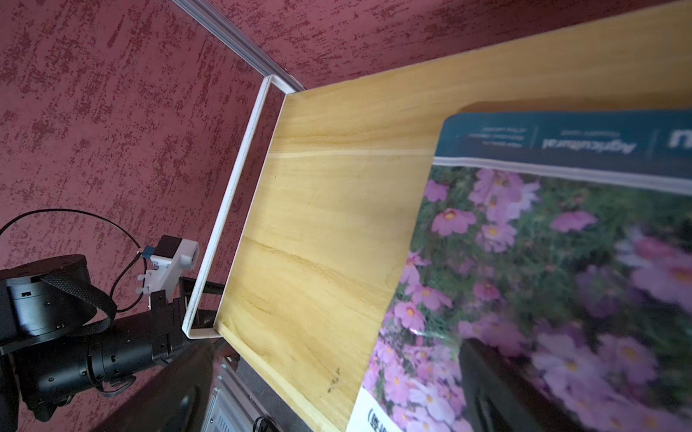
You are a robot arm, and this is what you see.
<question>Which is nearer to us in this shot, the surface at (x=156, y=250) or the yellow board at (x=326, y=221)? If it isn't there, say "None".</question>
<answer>yellow board at (x=326, y=221)</answer>
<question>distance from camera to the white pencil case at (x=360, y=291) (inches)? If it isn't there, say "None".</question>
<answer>None</answer>
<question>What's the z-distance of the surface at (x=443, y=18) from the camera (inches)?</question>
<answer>16.3</answer>
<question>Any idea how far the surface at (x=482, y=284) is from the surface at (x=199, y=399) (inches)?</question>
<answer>4.2</answer>
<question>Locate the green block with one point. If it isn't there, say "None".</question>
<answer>None</answer>
